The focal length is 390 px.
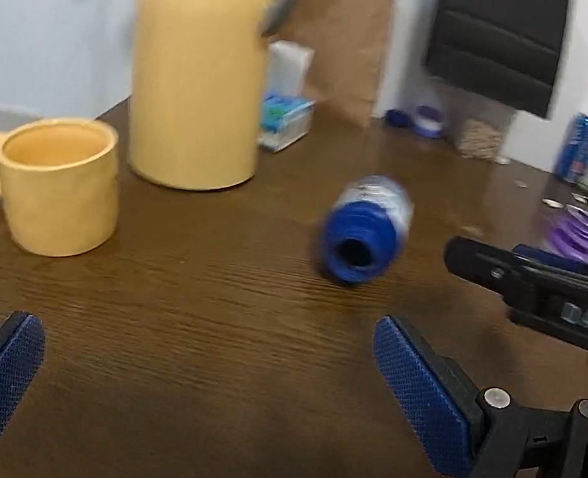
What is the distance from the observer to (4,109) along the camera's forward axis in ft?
2.51

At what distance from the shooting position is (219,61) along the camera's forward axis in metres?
0.30

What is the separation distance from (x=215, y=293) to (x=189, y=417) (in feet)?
0.32

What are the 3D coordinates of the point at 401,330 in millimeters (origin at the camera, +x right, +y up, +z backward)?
(32, -26, -107)

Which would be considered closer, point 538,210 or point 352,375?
point 352,375

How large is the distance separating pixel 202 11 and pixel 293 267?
22.0 centimetres

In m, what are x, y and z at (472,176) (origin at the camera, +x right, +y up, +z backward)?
(0.304, 0.095, -0.601)

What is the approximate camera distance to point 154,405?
187 millimetres

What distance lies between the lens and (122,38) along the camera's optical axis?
2.232 ft

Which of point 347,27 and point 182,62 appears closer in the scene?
point 182,62

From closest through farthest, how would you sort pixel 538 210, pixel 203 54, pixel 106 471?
1. pixel 106 471
2. pixel 203 54
3. pixel 538 210

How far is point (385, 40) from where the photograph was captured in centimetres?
59.7

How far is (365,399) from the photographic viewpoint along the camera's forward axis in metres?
0.23

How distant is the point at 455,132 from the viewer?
0.71 meters

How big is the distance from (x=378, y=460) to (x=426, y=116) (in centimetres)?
67.5

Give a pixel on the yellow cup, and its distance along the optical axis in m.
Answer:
(59, 194), 0.222 m

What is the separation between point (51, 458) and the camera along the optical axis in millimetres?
142

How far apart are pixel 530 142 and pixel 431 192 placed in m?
0.48
